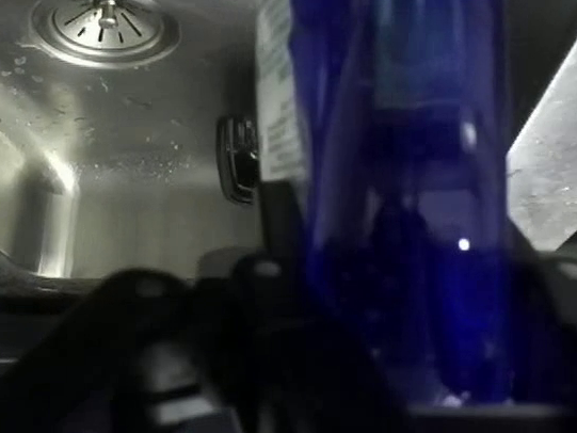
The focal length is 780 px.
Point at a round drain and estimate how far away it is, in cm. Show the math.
Location: (107, 27)
Edge pixels: (39, 31), (175, 25)
Size in the image = √((175 - 39)² + (31 - 25)²) = 136 px
Actual size ≈ 10.6 cm
Distance = focal length · actual size / size in the image = 780 · 10.6 / 136 = 60.8 cm
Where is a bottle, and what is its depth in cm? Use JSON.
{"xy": [405, 133], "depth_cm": 12.7}
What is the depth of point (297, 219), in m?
0.14
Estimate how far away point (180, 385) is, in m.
0.12
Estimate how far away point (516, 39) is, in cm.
34.9
